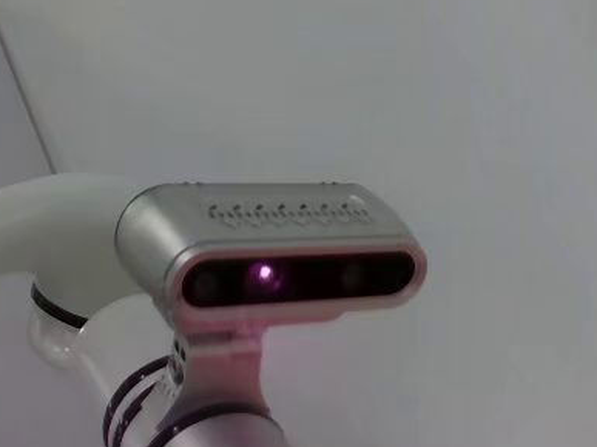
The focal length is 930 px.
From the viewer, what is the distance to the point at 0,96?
169.3cm

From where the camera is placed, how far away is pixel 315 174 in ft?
3.075

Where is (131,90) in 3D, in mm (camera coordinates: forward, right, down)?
(1278, -225, -180)

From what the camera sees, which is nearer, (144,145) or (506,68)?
(506,68)

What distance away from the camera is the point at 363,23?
81.1 cm

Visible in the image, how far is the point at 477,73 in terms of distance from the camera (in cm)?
70.8

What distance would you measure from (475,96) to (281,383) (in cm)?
51.7

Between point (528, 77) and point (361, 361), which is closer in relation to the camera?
point (528, 77)

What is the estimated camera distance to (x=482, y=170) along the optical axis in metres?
0.729

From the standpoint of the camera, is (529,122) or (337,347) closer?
(529,122)

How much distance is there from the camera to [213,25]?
1.037 m

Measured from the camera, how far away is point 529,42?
658 mm

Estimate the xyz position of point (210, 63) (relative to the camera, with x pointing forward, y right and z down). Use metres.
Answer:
(1.067, -0.099, -0.180)

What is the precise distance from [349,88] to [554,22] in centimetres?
24.9

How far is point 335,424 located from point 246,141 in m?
0.331

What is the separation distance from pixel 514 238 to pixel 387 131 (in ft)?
0.533

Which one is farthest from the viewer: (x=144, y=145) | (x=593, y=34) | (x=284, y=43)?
(x=144, y=145)

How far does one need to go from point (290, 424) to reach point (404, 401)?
256 mm

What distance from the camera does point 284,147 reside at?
974 millimetres

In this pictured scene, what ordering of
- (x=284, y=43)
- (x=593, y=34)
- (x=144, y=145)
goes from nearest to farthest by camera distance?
(x=593, y=34), (x=284, y=43), (x=144, y=145)

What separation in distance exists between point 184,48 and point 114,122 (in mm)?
286

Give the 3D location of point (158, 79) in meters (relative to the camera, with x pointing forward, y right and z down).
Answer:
(1.200, -0.178, -0.182)

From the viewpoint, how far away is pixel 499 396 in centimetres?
77.8
